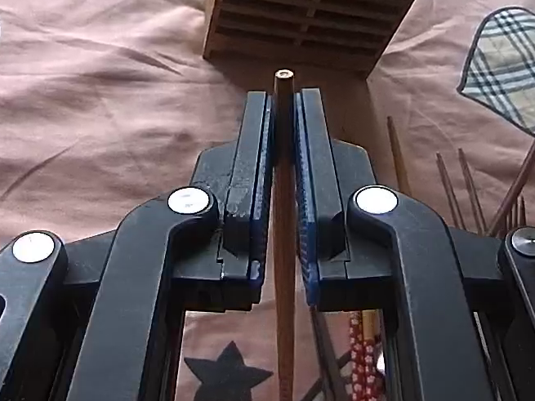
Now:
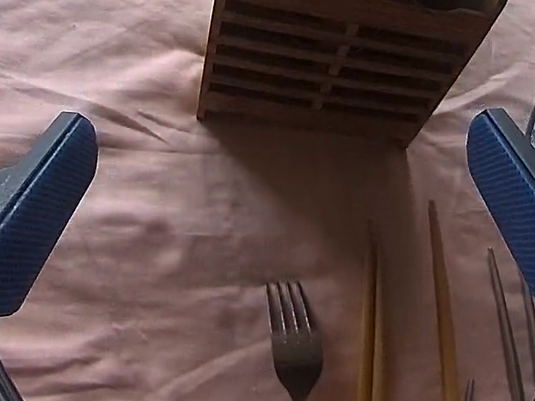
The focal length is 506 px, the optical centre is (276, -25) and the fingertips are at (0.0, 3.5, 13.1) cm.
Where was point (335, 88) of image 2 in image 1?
[311, 28]
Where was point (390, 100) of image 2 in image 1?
[353, 37]
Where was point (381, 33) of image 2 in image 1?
out of view
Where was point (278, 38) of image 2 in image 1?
out of view
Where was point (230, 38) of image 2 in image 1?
out of view
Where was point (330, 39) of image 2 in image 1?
out of view
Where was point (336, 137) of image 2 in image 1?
[312, 69]
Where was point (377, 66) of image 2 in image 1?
[343, 9]
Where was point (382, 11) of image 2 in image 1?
out of view
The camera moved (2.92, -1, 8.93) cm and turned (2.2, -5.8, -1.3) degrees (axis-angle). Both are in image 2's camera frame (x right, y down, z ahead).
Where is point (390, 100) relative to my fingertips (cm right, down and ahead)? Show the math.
Same point in image 1: (353, 37)
Lens distortion: too large to triangulate
Depth by eye ≈ 28.7 cm
Right of the camera ≈ 6.7 cm
Down from the camera ≈ 7.3 cm
Offset = (right, down, depth) - fingertips = (6.7, 7.3, 28.7) - (0.0, 3.5, 13.1) = (6.7, 3.8, 15.6) cm
If I closed now, would that point be between the fingertips? no
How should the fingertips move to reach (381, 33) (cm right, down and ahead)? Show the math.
Same point in image 1: out of view, so can't triangulate
Depth by eye ≈ 25.5 cm
Right of the camera = (x - centre x) * depth / focal length = (381 - 276) * 25.5 / 506 = 5.3 cm
Down from the camera = (y - centre y) * depth / focal length = (33 - (-25)) * 25.5 / 506 = 2.9 cm
Offset = (right, down, depth) - fingertips = (5.3, 2.9, 25.5) - (0.0, 3.5, 13.1) = (5.3, -0.6, 12.4) cm
If I closed now, would that point be between the fingertips? no
